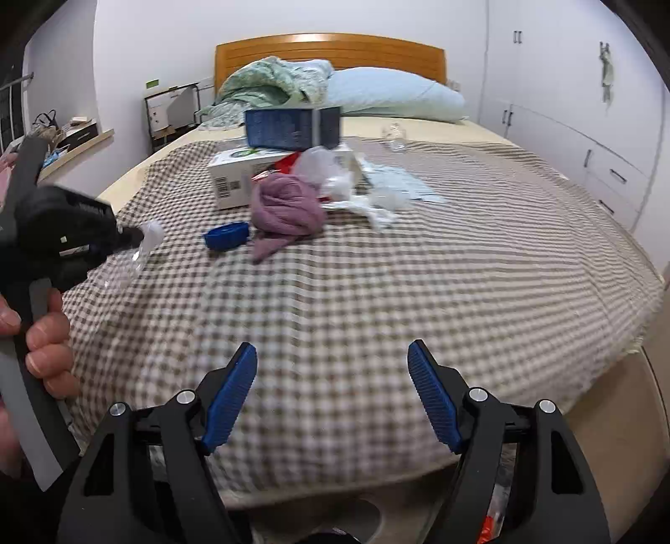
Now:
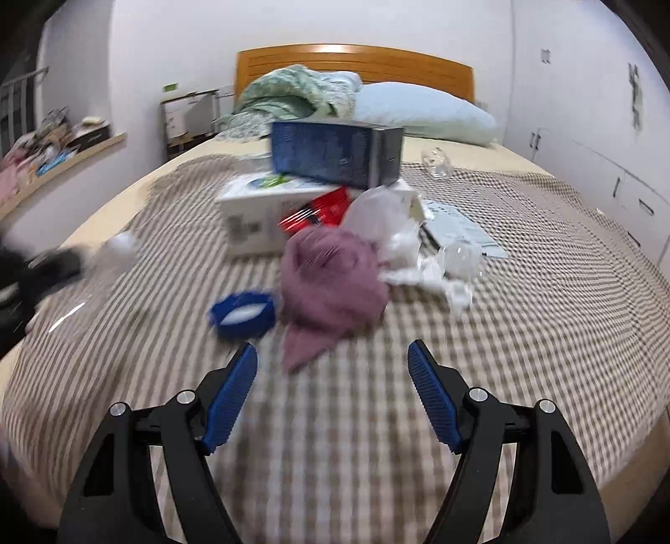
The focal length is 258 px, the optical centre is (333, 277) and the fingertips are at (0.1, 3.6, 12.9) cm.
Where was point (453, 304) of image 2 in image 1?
[375, 221]
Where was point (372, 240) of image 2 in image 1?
[314, 182]
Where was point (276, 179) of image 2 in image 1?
[249, 151]
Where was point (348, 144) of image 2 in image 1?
[298, 122]
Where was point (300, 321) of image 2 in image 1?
[264, 232]
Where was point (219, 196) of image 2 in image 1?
[208, 166]
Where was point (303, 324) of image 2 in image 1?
[266, 234]
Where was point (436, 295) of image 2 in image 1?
[363, 217]
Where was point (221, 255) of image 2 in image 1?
[211, 209]
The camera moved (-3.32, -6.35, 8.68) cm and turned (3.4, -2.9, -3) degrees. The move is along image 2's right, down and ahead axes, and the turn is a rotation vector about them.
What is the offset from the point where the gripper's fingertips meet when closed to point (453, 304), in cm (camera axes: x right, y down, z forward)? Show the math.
Match in image 1: (375, 221)
Lens distortion: too large to triangulate
Estimated depth ≈ 19.4 cm
Right of the camera ≈ 9.8 cm
Down from the camera ≈ 2.2 cm
From the fingertips = (right, down, depth) − fingertips = (9.8, 2.2, 19.4) − (0.1, 3.6, 12.9) = (9.7, -1.4, 6.5) cm
Between the fingers? no
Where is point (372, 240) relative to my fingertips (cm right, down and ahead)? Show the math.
Match in image 1: (314, 182)
Lens distortion: too large to triangulate
Estimated depth ≈ 19.4 cm
Right of the camera = (x − centre x) × depth / focal length = (372 − 333) × 19.4 / 258 = 2.9 cm
Down from the camera = (y − centre y) × depth / focal length = (240 − 277) × 19.4 / 258 = -2.8 cm
From the fingertips = (right, down, depth) − fingertips = (2.9, -2.8, 19.4) − (0.1, 3.6, 12.9) = (2.8, -6.4, 6.5) cm
Between the fingers? no
